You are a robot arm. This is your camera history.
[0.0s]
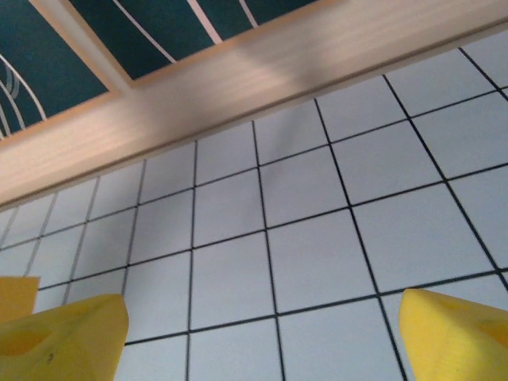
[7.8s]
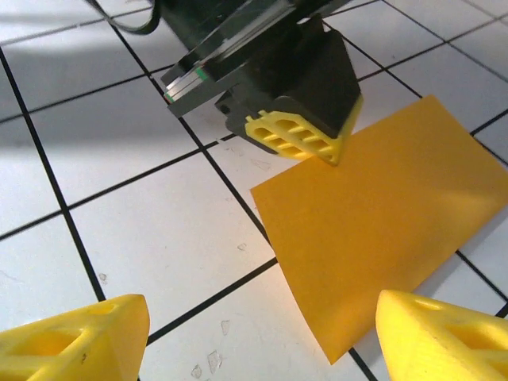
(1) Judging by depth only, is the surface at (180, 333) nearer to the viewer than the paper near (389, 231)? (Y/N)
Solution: Y.
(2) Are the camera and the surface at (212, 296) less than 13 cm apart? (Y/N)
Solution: N.
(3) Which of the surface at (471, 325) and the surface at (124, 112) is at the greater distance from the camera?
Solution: I'd go with the surface at (124, 112).
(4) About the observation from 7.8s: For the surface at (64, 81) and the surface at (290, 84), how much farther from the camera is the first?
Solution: Roughly 12.7 cm farther from the camera.
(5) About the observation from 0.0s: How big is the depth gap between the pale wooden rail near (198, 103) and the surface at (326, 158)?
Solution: I'd say 10.2 cm.
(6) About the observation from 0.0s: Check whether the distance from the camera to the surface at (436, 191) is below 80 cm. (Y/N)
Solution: Y.
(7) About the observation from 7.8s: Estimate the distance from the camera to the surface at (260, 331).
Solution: About 17.0 cm from the camera.
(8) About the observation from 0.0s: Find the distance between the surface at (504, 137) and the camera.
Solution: That's 32.9 cm.
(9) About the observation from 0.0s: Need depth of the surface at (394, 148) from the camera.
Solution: Maybe 37.1 cm.
